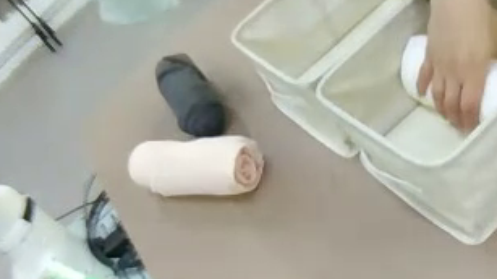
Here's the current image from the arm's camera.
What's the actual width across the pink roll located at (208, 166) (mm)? It measures about 77 mm.
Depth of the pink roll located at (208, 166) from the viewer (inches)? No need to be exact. Maybe 31 in.
